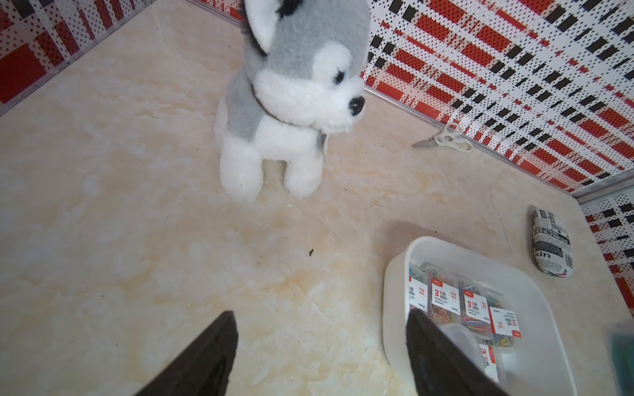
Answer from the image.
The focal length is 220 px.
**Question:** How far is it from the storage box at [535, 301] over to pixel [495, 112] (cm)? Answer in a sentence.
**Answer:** The straight-line distance between the storage box at [535, 301] and pixel [495, 112] is 43 cm.

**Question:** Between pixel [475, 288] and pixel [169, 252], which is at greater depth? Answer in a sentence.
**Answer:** Between pixel [475, 288] and pixel [169, 252], the more distant from the lens is pixel [475, 288].

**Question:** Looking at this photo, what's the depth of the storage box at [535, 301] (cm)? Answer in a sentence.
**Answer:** By my estimate, the storage box at [535, 301] is 33 cm from the camera.

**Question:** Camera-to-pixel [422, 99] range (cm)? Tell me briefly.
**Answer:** Measured from the camera, pixel [422, 99] is 57 cm away.

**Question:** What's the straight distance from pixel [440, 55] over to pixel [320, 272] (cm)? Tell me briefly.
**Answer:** Between pixel [440, 55] and pixel [320, 272], the distance is 50 cm.

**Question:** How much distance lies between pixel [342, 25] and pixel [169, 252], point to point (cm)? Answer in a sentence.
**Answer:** The real-world distance between pixel [342, 25] and pixel [169, 252] is approximately 26 cm.

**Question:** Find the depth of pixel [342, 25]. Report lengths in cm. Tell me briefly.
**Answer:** The distance from the camera to pixel [342, 25] is 16 cm.

